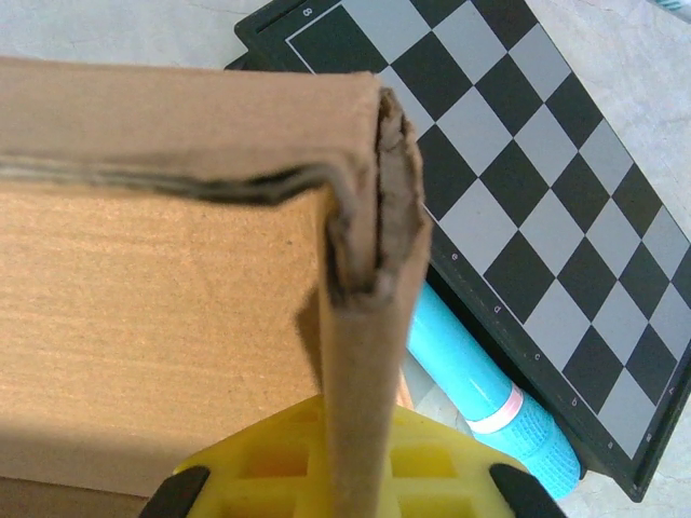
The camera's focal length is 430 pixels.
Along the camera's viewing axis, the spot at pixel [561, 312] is 25.5 cm out.
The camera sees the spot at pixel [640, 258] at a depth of 28.9 cm.
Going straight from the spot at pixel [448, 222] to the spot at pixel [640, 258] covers 16.1 cm.
